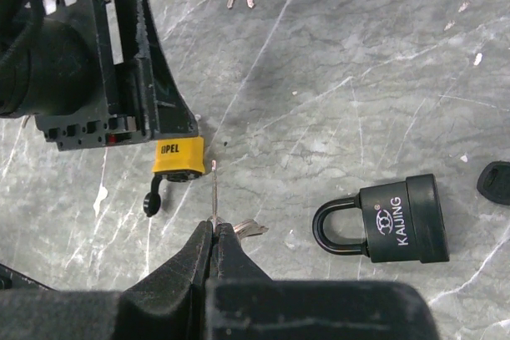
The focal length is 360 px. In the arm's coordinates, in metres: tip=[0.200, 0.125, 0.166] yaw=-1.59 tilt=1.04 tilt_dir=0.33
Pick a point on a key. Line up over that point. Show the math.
Key: at (508, 187)
Going straight down, the gripper lands at: (320, 221)
Error right in the picture ≈ 0.119 m
Error up in the picture ≈ 0.023 m
Picture right, in the arm's axes = (cos(yaw), sin(yaw)) = (cos(-1.59), sin(-1.59)) = (-0.019, -1.000)
Picture up, in the arm's axes = (-sin(yaw), cos(yaw)) = (1.000, -0.019)
Move = error right × picture right + error up × picture up = 0.119 × (-0.019, -1.000) + 0.023 × (1.000, -0.019) = (0.021, -0.119) m
Target = tip + move = (0.200, 0.125) + (0.021, -0.119) = (0.221, 0.006) m
Distance to move = √(0.021² + (-0.119)²) = 0.121 m
Lined up already (within 0.02 m)? 0.121 ≥ 0.02, so no
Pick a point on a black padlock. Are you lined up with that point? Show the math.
Black padlock: at (402, 218)
Going straight down, the gripper lands at: (320, 221)
Error right in the picture ≈ 0.058 m
Error up in the picture ≈ 0.003 m
Picture right, in the arm's axes = (cos(yaw), sin(yaw)) = (cos(-1.59), sin(-1.59)) = (-0.019, -1.000)
Picture up, in the arm's axes = (-sin(yaw), cos(yaw)) = (1.000, -0.019)
Move = error right × picture right + error up × picture up = 0.058 × (-0.019, -1.000) + 0.003 × (1.000, -0.019) = (0.002, -0.058) m
Target = tip + move = (0.200, 0.125) + (0.002, -0.058) = (0.202, 0.067) m
Distance to move = √(0.002² + (-0.058)²) = 0.058 m
Lined up (within 0.02 m)? 0.058 ≥ 0.02, so no
